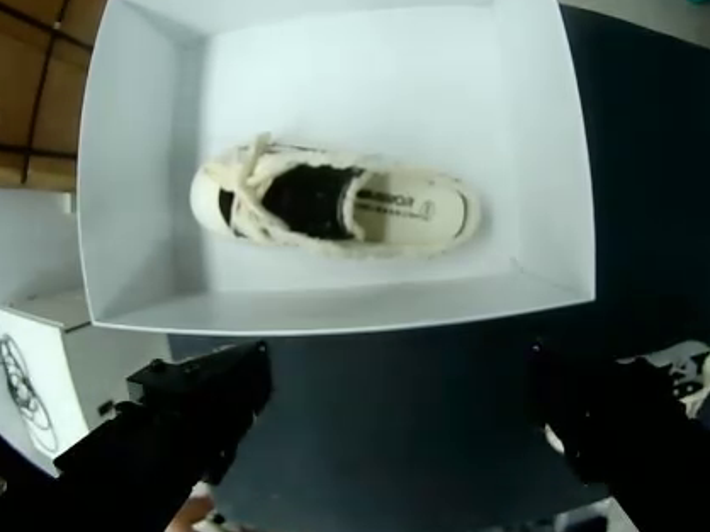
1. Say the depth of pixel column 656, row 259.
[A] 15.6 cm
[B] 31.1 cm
[B] 31.1 cm
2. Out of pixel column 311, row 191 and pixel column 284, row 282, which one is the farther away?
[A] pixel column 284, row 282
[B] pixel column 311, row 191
[A] pixel column 284, row 282
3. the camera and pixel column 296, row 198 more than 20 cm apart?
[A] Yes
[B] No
[A] Yes
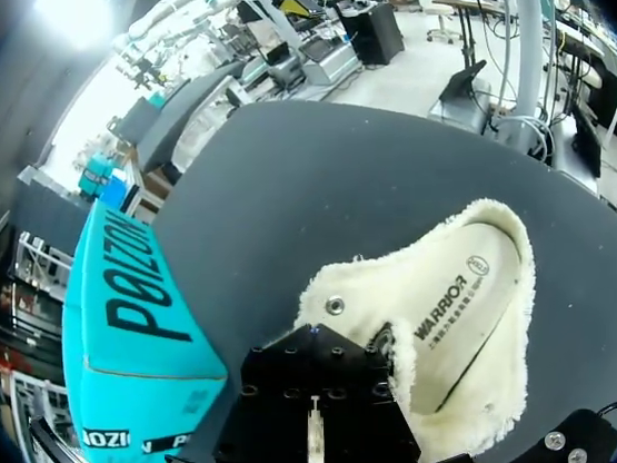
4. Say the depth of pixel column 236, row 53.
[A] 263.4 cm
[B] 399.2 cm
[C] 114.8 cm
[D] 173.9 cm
[A] 263.4 cm
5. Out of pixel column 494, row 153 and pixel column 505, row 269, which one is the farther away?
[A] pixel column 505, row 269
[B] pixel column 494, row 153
[B] pixel column 494, row 153
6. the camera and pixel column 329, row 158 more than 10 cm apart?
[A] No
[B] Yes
[B] Yes
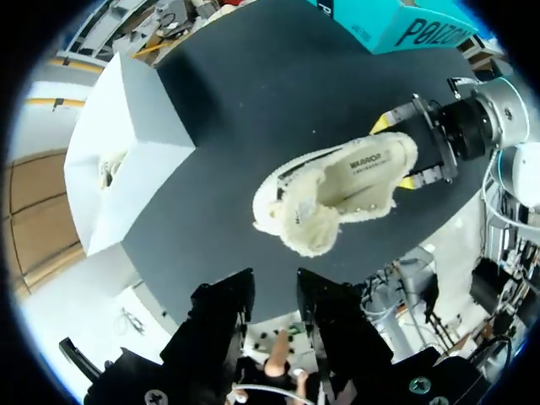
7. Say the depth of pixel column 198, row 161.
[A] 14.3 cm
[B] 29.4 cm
[B] 29.4 cm
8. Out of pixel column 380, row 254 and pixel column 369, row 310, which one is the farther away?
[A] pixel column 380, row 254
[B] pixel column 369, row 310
[B] pixel column 369, row 310
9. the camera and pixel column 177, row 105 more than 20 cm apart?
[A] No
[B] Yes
[B] Yes
